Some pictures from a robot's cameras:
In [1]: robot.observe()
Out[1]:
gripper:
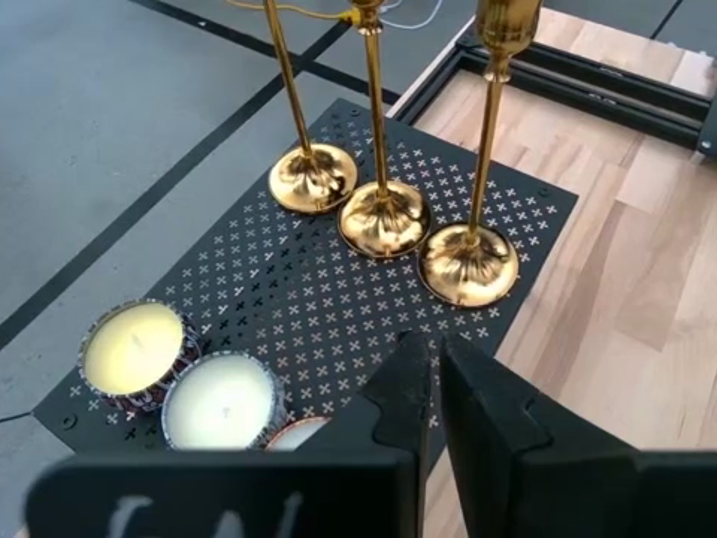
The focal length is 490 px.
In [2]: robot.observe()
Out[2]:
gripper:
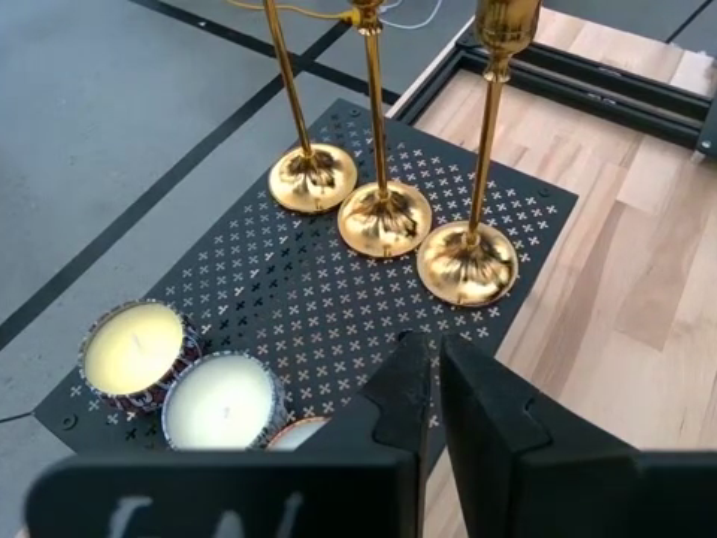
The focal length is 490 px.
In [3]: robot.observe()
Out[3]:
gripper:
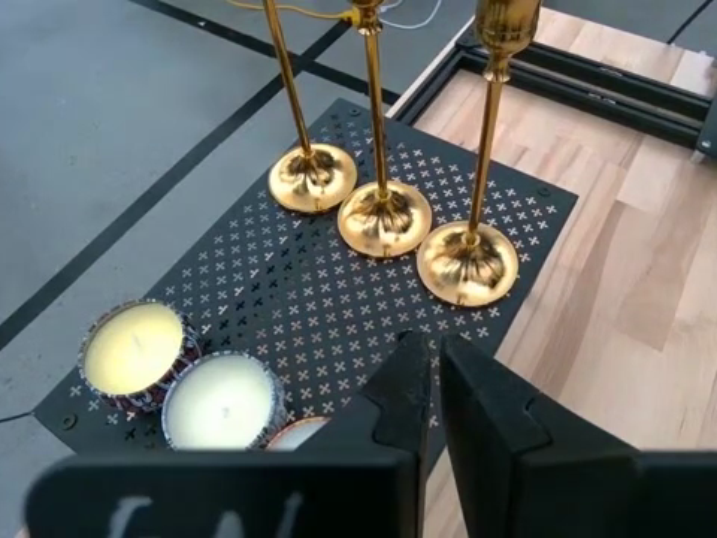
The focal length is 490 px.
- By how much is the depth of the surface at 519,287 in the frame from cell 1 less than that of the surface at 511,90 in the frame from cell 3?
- 30.3cm
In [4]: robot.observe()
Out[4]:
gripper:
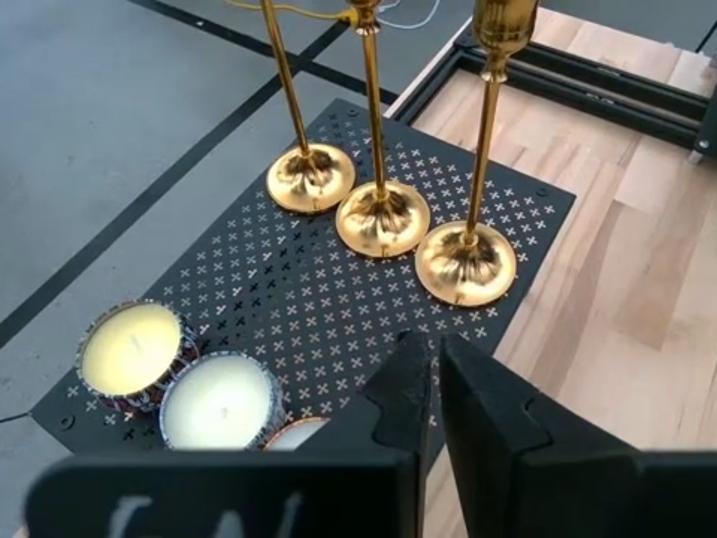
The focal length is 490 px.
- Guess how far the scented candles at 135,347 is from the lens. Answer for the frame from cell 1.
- about 27.7cm
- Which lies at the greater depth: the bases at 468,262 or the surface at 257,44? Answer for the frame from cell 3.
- the surface at 257,44
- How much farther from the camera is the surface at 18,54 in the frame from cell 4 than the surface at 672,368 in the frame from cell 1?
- 175.5cm
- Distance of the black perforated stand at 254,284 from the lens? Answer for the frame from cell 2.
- about 33.2cm
